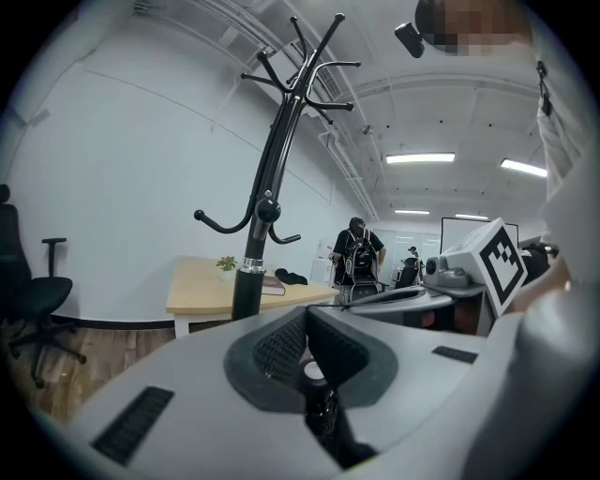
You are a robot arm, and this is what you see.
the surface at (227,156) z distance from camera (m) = 1.27
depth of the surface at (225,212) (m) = 1.35
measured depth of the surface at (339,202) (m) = 3.45
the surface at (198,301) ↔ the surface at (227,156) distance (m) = 1.45
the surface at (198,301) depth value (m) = 0.43
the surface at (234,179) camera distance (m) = 1.38
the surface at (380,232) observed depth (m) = 5.06
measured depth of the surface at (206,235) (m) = 1.22
